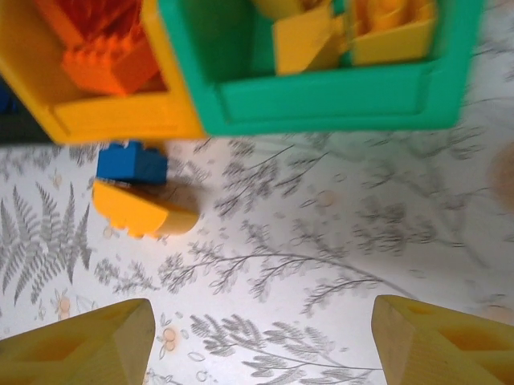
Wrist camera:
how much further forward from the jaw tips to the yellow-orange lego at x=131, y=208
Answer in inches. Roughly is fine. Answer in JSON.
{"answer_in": 4}
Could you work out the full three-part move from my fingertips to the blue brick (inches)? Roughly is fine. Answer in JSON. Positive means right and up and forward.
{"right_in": -3, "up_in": 0, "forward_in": 4}
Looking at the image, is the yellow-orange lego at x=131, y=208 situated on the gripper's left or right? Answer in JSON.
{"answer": "left"}
